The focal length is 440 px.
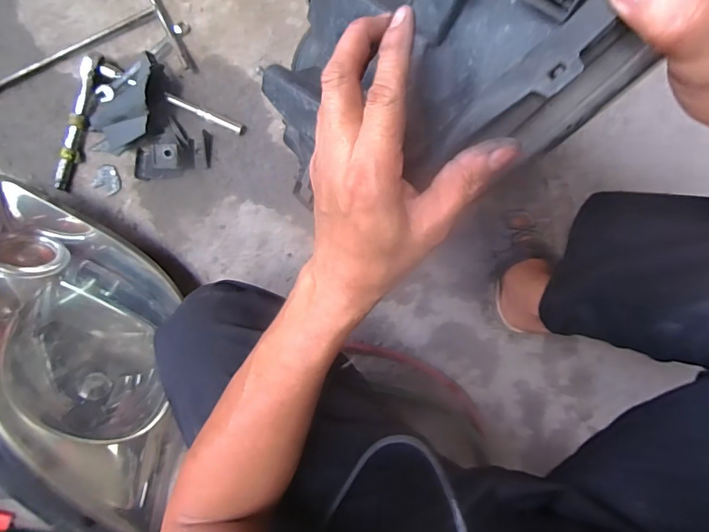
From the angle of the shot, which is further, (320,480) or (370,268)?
(320,480)

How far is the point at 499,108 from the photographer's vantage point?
22.8cm

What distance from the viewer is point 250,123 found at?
610mm

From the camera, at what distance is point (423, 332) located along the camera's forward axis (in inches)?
27.78

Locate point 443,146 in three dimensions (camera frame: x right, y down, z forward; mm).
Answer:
(51, -71, 258)

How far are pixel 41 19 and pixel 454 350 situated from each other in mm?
758

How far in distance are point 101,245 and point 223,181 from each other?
0.633ft

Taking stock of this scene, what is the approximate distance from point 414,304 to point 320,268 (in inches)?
17.19

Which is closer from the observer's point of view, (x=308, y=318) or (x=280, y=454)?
(x=308, y=318)

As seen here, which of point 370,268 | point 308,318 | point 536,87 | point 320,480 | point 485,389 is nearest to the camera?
point 536,87

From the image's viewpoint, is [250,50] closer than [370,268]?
No

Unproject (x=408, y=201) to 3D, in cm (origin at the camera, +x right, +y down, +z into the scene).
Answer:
(2.9, -3.7, 24.4)

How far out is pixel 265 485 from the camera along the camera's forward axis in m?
0.34

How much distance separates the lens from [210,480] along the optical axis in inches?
12.79

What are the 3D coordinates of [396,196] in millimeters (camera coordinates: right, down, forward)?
(21, -38, 232)

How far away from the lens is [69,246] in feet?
1.78

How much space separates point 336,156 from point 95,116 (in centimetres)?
48.1

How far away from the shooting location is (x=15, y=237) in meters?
0.48

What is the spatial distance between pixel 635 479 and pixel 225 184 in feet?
1.82

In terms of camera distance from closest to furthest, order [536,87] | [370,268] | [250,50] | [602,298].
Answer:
[536,87], [370,268], [602,298], [250,50]

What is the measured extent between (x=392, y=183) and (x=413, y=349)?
515 millimetres

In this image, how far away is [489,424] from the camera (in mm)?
748

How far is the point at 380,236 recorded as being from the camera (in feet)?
0.79
